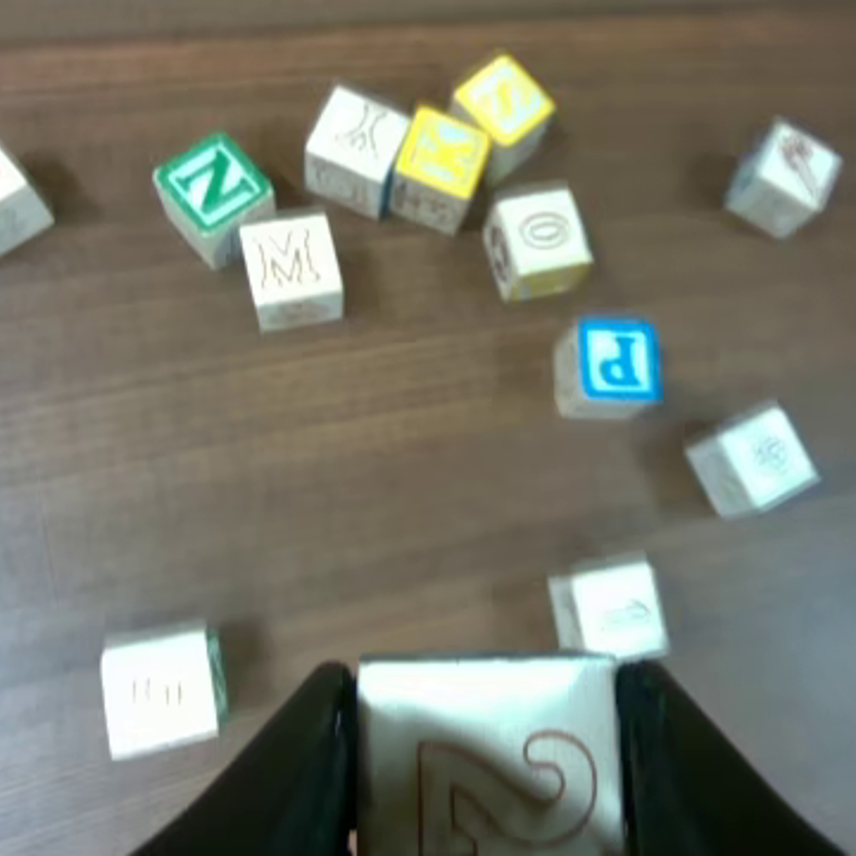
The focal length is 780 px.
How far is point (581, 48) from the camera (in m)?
0.344
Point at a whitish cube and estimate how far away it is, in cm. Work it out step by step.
Location: (531, 234)
Edge pixels: (521, 190), (550, 293)
Size in the image = √((550 - 521)² + (293 - 190)²) = 107 px
Real size ≈ 4.0 cm
Depth = focal length · real size / size in the image = 780 · 4.0 / 107 = 29.2 cm
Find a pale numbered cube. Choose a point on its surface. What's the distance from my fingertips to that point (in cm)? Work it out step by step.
Where the fingertips would meet: pixel (484, 703), depth ≈ 9.5 cm
Pale numbered cube: pixel (785, 177), depth ≈ 31.5 cm
Ahead = object depth - fingertip depth = 31.5 - 9.5 = 22.0 cm
Right of the fingertips ≈ 12.1 cm
Down from the fingertips ≈ -13.7 cm
Straight-line distance = √(ahead² + right² + down²) = √(22.0² + 12.1² + (-13.7)²) = 28.6 cm
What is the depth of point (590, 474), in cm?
30.1
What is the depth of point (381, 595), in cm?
27.6
